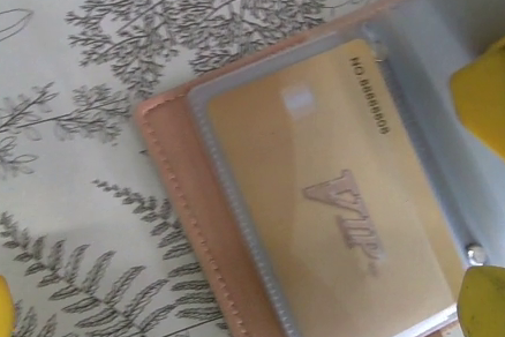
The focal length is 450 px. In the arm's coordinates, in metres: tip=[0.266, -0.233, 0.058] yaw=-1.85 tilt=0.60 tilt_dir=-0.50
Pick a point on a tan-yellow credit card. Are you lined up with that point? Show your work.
Tan-yellow credit card: pixel (321, 157)
Going straight down, the gripper lands at: (213, 262)
Offset right in the picture ≈ 0.033 m
Offset up in the picture ≈ 0.030 m
Picture right, in the arm's axes = (cos(yaw), sin(yaw)) = (cos(-1.85), sin(-1.85)) = (-0.276, -0.961)
Picture up, in the arm's axes = (-sin(yaw), cos(yaw)) = (0.961, -0.276)
Move = offset right · picture right + offset up · picture up = 0.033 · (-0.276, -0.961) + 0.030 · (0.961, -0.276) = (0.020, -0.040) m
Target = tip + move = (0.266, -0.233) + (0.020, -0.040) = (0.286, -0.273) m
Length of the move = √(0.020² + (-0.040)²) = 0.045 m
Lined up (within 0.02 m)? 0.045 ≥ 0.02, so no
